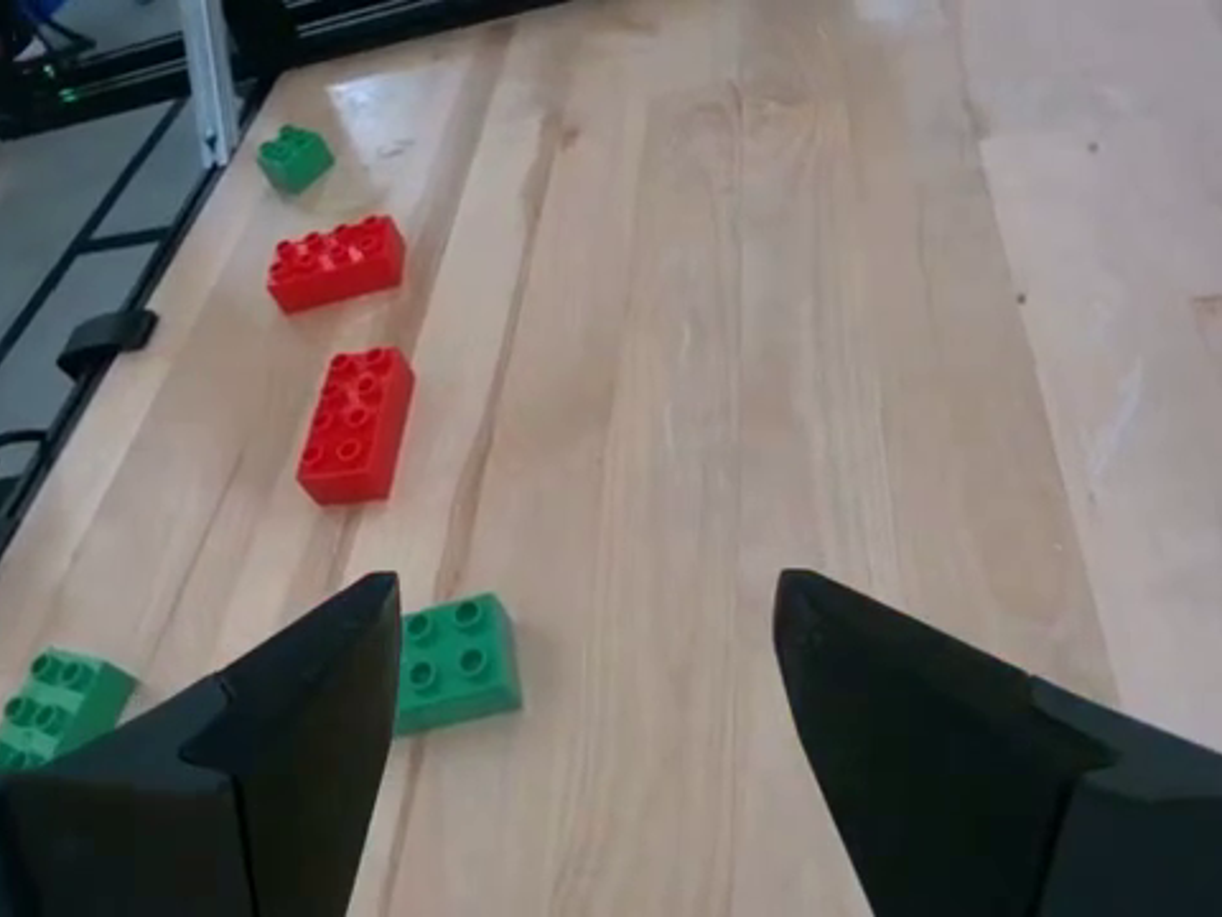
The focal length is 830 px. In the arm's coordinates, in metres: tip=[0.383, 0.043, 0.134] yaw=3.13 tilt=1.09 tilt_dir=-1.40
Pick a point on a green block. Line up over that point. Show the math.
Green block: at (459, 663)
Where the gripper would land: (715, 868)
Gap right in the picture ≈ -0.063 m
Gap up in the picture ≈ 0.055 m
Picture right, in the arm's axes = (cos(yaw), sin(yaw)) = (cos(3.13), sin(3.13)) = (-1.000, 0.012)
Picture up, in the arm's axes = (-sin(yaw), cos(yaw)) = (-0.012, -1.000)
Move = gap right × picture right + gap up × picture up = -0.063 × (-1.000, 0.012) + 0.055 × (-0.012, -1.000) = (0.062, -0.056) m
New position = tip + move = (0.383, 0.043) + (0.062, -0.056) = (0.445, -0.013) m
Distance to move = √(0.062² + (-0.056)²) = 0.084 m
Lined up before the move (within 0.02 m)? 0.084 ≥ 0.02, so no
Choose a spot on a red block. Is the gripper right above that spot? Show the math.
Red block: at (357, 429)
Where the gripper would land: (715, 868)
Gap right in the picture ≈ -0.107 m
Gap up in the picture ≈ 0.159 m
Picture right, in the arm's axes = (cos(yaw), sin(yaw)) = (cos(3.13), sin(3.13)) = (-1.000, 0.012)
Picture up, in the arm's axes = (-sin(yaw), cos(yaw)) = (-0.012, -1.000)
Move = gap right × picture right + gap up × picture up = -0.107 × (-1.000, 0.012) + 0.159 × (-0.012, -1.000) = (0.105, -0.160) m
New position = tip + move = (0.383, 0.043) + (0.105, -0.160) = (0.488, -0.117) m
Distance to move = √(0.105² + (-0.160)²) = 0.191 m
Lined up (within 0.02 m)? 0.191 ≥ 0.02, so no
